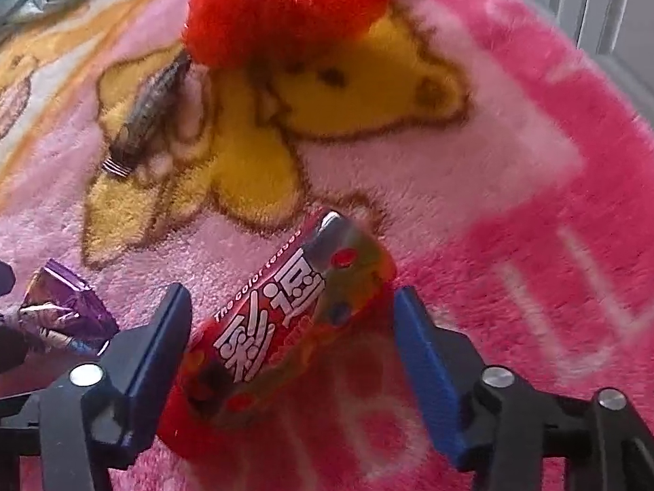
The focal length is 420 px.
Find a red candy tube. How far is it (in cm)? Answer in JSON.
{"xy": [288, 328], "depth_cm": 11.5}
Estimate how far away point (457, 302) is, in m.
0.130
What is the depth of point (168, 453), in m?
0.123
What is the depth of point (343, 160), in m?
0.174
